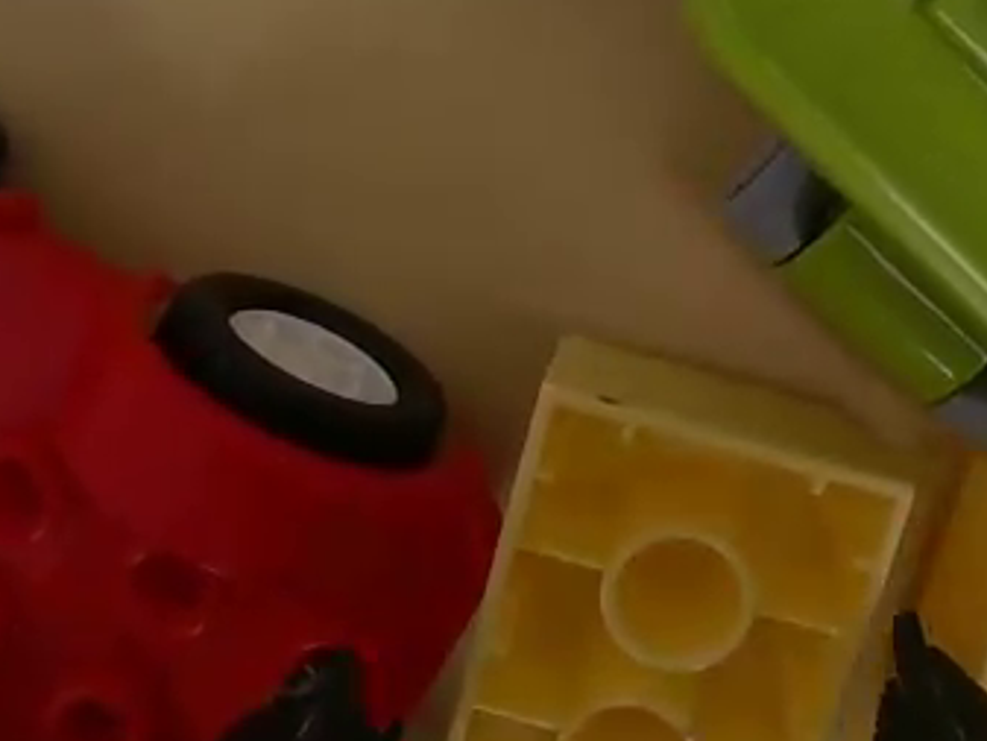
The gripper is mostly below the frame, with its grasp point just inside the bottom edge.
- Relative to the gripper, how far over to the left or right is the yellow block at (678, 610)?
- right: 0.005 m
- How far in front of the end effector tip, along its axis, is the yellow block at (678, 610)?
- roughly 0.006 m
